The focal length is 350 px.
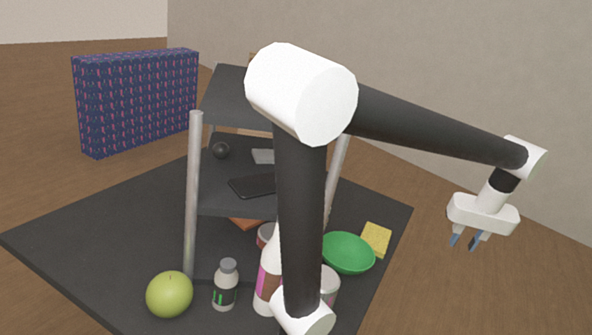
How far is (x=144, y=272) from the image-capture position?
2.412 feet

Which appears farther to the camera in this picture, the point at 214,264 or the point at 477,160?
the point at 214,264

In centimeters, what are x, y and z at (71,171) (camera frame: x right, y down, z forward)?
(-131.9, 2.3, 206.2)

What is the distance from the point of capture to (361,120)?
0.313 metres

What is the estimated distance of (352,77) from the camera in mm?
267

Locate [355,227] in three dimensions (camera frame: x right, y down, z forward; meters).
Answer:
(0.173, 0.173, 1.015)

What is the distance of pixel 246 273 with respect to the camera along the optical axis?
2.500ft

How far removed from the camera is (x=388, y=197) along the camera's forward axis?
1199 mm

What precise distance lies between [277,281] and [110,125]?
77.40 inches

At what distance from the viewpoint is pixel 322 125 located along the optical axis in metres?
0.274

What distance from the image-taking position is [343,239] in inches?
35.85

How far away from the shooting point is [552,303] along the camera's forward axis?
1822 millimetres

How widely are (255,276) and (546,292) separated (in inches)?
74.48

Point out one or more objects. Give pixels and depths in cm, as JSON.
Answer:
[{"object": "bottle", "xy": [225, 285], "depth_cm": 65.4}, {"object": "tile", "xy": [263, 155], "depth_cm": 84.1}, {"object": "sponge", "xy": [376, 239], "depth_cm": 94.1}, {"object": "phone", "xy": [253, 185], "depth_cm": 71.9}]

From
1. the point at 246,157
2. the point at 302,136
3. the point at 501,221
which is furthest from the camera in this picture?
the point at 246,157

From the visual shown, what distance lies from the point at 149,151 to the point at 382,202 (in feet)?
6.008

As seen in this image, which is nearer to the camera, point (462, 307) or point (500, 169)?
point (500, 169)

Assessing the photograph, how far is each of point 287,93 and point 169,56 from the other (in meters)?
2.415
